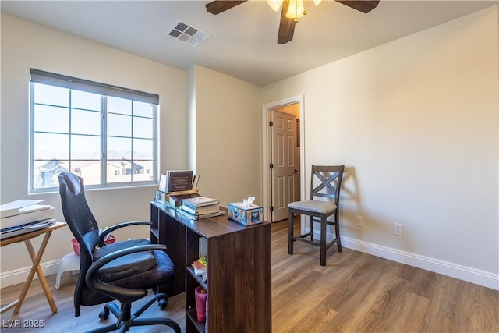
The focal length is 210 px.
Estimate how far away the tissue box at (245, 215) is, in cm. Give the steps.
Endpoints: (227, 213), (263, 213)
Real size ~ 20.4 cm
Size in pixels = 263 - 227 = 36 px
Depth = focal length * real size / size in pixels = 210 * 20.4 / 36 = 119.0 cm
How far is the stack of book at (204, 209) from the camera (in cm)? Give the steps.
Endpoints: (177, 211), (219, 204)
Real size ~ 27.3 cm
Size in pixels = sqrt((219 - 177)**2 + (211 - 204)**2) = 43 px
Depth = focal length * real size / size in pixels = 210 * 27.3 / 43 = 133.3 cm
